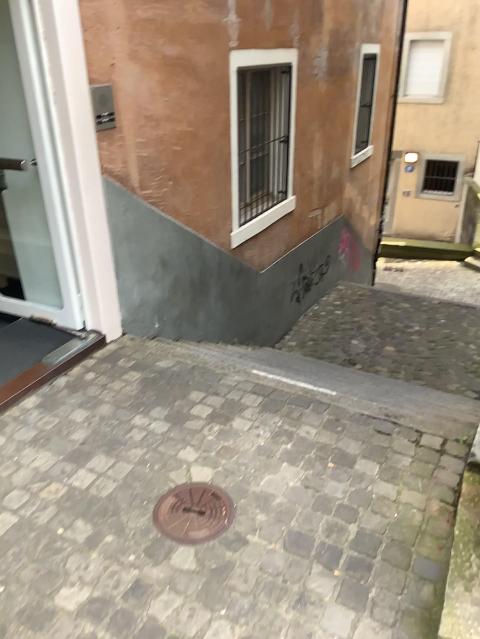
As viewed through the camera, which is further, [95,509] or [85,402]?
[85,402]

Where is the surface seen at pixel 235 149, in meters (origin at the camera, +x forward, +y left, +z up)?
(4.35, 0.03, 1.34)

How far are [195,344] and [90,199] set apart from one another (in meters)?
1.16

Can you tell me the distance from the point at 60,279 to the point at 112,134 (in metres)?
0.87

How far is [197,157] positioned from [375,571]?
297 cm

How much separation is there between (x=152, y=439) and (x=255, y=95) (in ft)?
11.8

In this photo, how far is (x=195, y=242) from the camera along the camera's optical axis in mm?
4031

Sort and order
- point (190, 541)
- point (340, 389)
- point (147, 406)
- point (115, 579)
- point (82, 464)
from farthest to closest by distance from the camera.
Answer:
1. point (340, 389)
2. point (147, 406)
3. point (82, 464)
4. point (190, 541)
5. point (115, 579)

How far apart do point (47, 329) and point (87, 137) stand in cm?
118

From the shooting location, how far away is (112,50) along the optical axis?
9.27 feet

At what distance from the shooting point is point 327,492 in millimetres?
2104

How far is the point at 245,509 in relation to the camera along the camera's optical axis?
79.3 inches

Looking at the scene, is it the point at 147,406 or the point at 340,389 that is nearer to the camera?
the point at 147,406

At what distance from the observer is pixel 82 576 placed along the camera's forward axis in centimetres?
174

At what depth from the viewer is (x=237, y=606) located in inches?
64.6

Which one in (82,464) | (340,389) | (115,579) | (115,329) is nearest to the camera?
(115,579)

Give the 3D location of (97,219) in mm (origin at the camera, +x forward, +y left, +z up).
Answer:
(2928, 782, 514)

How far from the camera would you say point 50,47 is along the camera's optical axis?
8.26 ft

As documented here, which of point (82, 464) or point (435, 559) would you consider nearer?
point (435, 559)

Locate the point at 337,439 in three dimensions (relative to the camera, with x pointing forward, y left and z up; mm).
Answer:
(2420, -450, -580)

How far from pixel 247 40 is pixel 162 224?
5.94 ft

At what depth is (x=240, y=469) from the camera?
2221 mm

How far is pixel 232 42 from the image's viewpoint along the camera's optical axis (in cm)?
394
